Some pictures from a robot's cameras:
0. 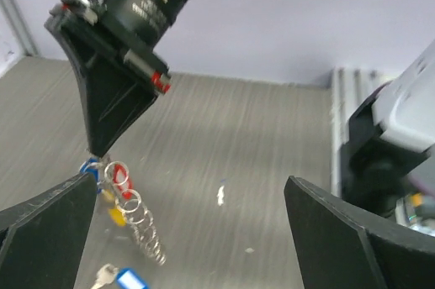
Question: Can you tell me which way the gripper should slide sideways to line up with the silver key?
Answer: left

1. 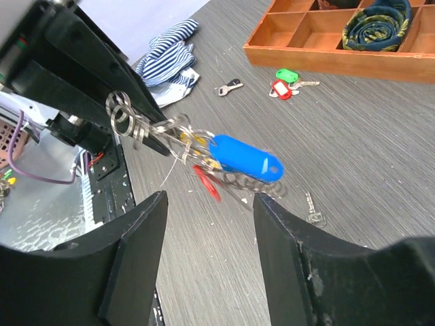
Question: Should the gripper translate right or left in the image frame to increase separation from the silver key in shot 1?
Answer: left

